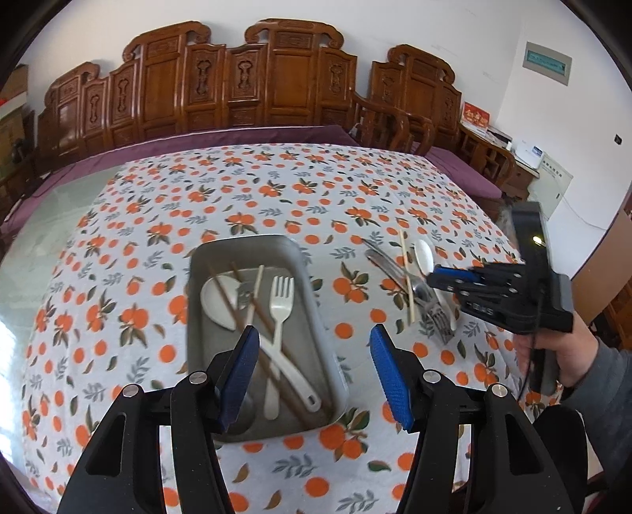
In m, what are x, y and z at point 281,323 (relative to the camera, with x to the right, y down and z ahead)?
(-0.037, 0.057, 0.251)

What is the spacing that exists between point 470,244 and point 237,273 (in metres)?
0.440

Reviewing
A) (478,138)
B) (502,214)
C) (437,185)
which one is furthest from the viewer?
(502,214)

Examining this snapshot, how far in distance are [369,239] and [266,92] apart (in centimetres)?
111.4

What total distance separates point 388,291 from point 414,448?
0.201m

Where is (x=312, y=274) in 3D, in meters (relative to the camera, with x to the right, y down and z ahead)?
(-0.004, 0.008, 0.318)

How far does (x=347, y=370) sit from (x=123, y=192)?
22.58 inches

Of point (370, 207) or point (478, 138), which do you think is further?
point (478, 138)

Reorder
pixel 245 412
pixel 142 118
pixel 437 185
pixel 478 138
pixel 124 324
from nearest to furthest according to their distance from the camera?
pixel 245 412 < pixel 124 324 < pixel 437 185 < pixel 142 118 < pixel 478 138

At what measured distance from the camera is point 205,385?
72 millimetres

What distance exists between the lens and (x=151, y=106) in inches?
33.31

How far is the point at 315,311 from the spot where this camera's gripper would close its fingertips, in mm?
108

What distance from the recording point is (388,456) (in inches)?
6.88

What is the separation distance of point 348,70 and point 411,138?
59.4 centimetres

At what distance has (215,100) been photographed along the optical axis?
947 mm

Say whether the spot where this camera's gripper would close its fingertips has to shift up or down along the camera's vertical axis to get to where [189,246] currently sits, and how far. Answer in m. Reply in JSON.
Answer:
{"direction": "up", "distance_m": 0.068}

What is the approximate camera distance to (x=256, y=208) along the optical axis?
401 mm

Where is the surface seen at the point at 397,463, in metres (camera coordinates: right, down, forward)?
(0.079, 0.189, 0.169)

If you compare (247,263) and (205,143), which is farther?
(205,143)

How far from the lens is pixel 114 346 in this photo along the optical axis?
20.2cm

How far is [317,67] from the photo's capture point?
3.166ft

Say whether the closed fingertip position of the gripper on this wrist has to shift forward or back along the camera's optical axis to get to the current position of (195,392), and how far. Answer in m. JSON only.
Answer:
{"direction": "back", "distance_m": 0.064}

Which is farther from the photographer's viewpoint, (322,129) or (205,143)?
(322,129)

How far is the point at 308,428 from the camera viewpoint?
0.191 meters

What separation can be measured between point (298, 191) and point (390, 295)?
0.880 ft

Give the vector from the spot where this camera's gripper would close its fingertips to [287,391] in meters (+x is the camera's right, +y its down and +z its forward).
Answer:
(-0.026, 0.082, 0.079)

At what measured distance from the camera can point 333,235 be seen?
0.377 meters
